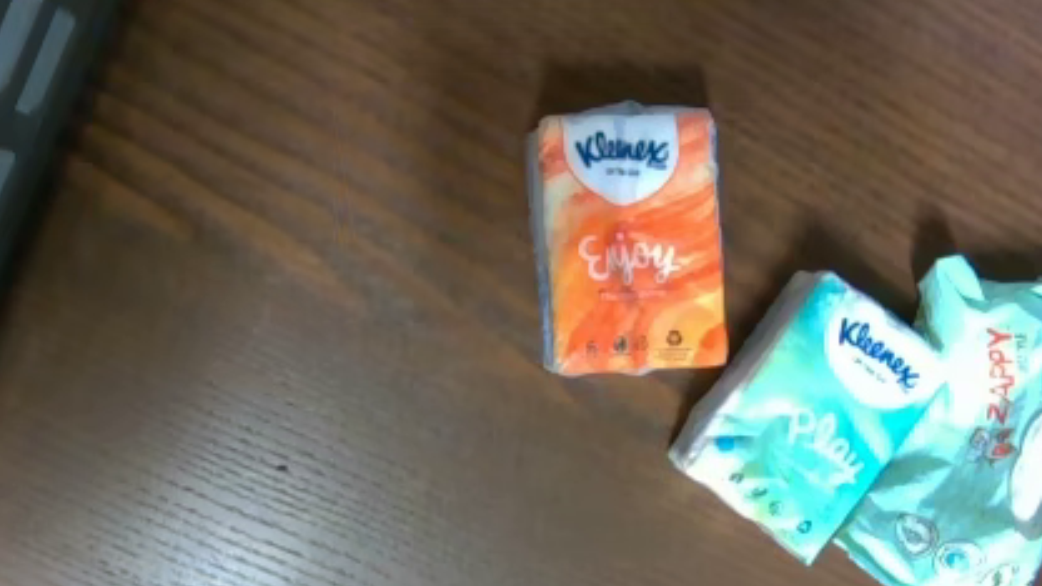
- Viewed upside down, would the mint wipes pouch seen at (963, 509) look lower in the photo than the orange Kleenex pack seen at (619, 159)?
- No
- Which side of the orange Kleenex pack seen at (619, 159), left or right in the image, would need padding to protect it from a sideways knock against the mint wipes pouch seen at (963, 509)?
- Right
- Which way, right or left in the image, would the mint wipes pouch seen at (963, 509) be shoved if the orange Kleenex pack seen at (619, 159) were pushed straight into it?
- Right
